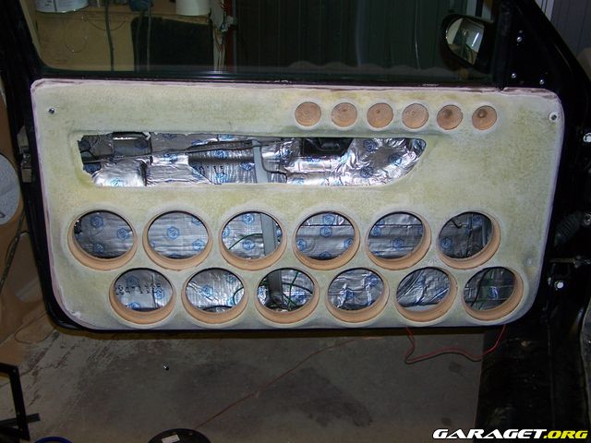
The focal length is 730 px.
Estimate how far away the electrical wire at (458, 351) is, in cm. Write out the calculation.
Endpoints: (409, 346), (501, 343)
True span ~ 26.3 cm
Span in the image = sqrt((501 - 409)**2 + (346 - 343)**2) = 92 px
Distance = focal length * true span / span in the image = 730 * 26.3 / 92 = 208.7 cm
